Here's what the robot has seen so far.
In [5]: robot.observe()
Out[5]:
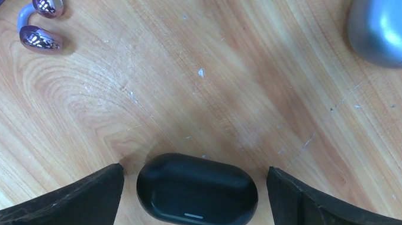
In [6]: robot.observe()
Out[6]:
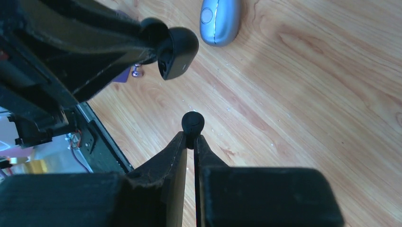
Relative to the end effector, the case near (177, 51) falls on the left.
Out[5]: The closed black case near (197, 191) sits 0.8 inches from the gripper's fingertips.
